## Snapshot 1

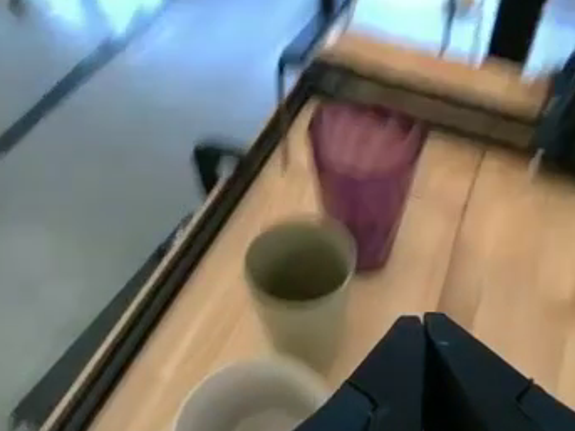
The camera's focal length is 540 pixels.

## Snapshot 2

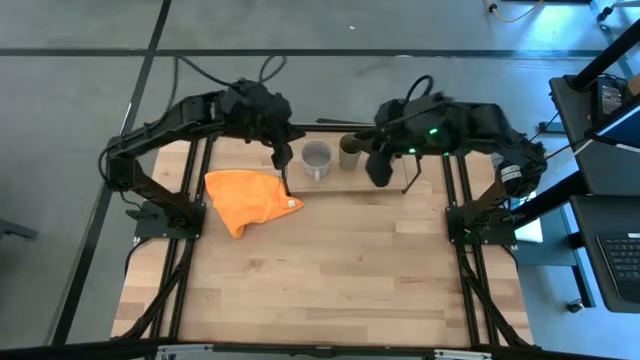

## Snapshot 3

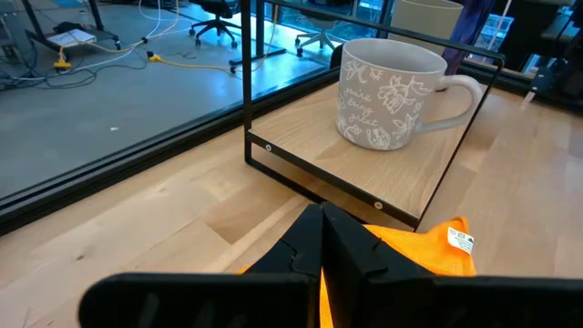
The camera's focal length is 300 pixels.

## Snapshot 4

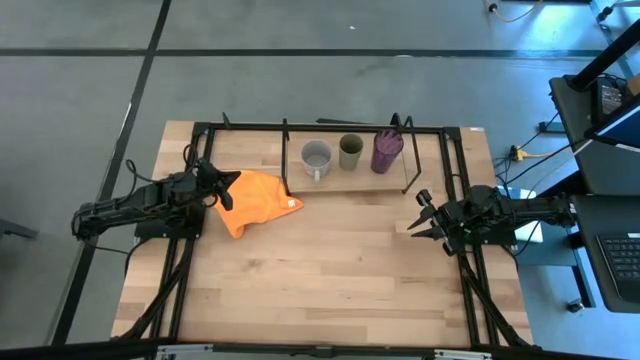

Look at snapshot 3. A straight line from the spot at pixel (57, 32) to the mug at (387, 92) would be 388.1 cm long.
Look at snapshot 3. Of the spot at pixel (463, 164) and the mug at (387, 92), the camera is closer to the mug at (387, 92).
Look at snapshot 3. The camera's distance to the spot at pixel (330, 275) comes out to 8.8 cm.
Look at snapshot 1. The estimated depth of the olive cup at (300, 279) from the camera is 43.7 cm.
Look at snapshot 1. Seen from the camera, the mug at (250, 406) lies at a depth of 41.2 cm.
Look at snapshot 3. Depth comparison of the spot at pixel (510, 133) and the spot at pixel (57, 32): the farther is the spot at pixel (57, 32).
